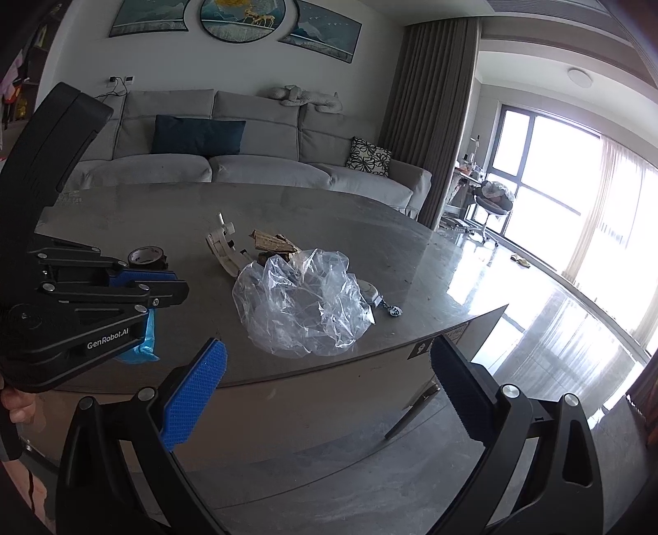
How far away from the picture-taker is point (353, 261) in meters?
0.365

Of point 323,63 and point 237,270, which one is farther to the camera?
point 323,63

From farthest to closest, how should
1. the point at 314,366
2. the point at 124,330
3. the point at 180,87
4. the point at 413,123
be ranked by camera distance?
the point at 413,123 → the point at 180,87 → the point at 314,366 → the point at 124,330

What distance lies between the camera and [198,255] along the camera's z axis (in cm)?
28.4

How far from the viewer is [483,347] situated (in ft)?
2.940

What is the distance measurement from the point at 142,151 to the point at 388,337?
1.788 meters

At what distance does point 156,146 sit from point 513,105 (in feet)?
13.795

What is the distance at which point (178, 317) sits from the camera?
18.9cm

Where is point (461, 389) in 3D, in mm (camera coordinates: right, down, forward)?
(49, 43, 77)

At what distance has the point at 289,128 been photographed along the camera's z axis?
1708mm

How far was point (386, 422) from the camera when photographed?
53.8cm

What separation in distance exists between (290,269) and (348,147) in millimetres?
2062

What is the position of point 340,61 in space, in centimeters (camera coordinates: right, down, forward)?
(10.6, -195.7, 173.4)

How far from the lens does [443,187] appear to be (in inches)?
73.57

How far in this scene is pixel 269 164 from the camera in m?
1.274

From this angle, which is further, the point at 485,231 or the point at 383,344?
the point at 485,231

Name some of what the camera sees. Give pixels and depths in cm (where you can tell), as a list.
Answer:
- grey sofa [246, 164]: 120.6 cm
- clear bag [304, 304]
- window [541, 209]

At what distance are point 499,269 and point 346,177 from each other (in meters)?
1.577
